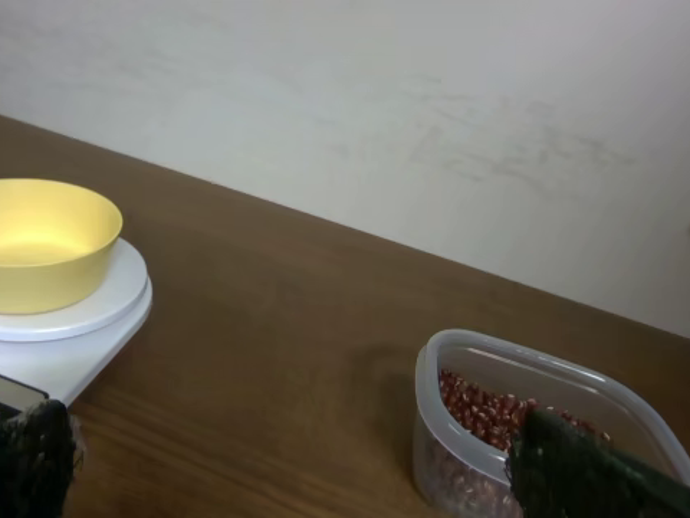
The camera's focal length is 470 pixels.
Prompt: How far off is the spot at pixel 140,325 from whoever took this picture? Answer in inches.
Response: 13.2 inches.

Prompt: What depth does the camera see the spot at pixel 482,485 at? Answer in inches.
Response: 10.3 inches from the camera.

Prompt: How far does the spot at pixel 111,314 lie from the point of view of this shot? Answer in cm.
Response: Depth: 30.4 centimeters.

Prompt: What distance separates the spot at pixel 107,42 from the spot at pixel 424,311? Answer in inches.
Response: That's roughly 20.5 inches.

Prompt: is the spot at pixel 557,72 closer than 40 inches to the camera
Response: Yes

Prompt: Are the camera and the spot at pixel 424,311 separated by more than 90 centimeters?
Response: No

